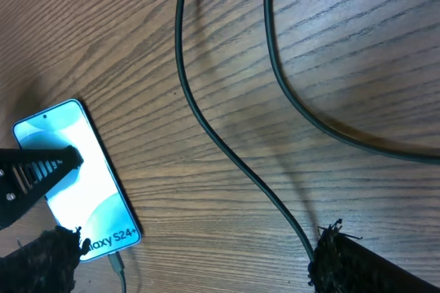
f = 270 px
The sideways and vertical offset from the gripper's axis to the charger at (178, 41) is 1.5 centimetres left and 6.1 centimetres up.
The charger at (178, 41) lies at roughly 17.8 centimetres from the camera.
